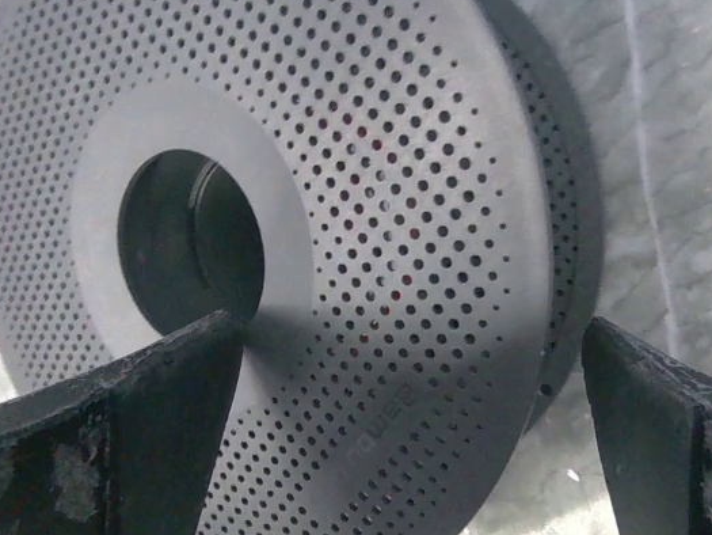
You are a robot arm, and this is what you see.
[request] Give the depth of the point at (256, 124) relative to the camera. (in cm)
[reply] 14.2 cm
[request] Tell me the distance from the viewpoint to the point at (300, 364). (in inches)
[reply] 5.8 in
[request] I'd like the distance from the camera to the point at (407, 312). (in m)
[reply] 0.127 m
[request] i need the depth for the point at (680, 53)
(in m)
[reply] 0.146 m
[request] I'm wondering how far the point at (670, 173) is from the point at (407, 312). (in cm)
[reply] 8.7 cm
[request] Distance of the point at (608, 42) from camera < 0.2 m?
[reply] Yes
